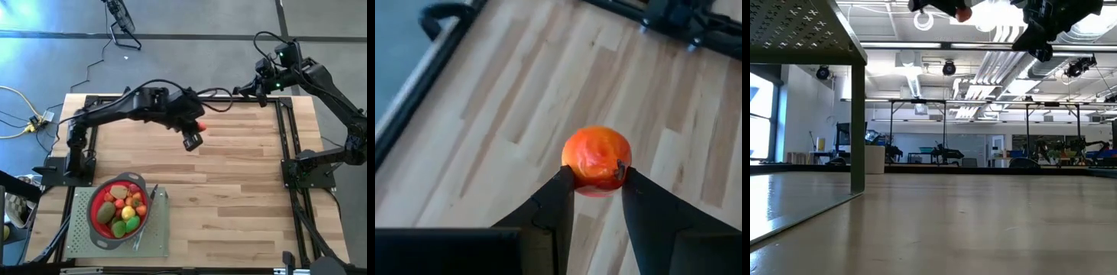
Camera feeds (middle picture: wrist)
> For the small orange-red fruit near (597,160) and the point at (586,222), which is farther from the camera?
the point at (586,222)
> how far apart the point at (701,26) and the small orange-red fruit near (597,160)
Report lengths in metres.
0.504 m
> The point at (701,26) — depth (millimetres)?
462 mm
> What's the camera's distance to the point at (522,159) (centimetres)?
41.7 cm
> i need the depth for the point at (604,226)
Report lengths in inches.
15.2 in
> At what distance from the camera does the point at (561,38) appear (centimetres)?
48.7 cm
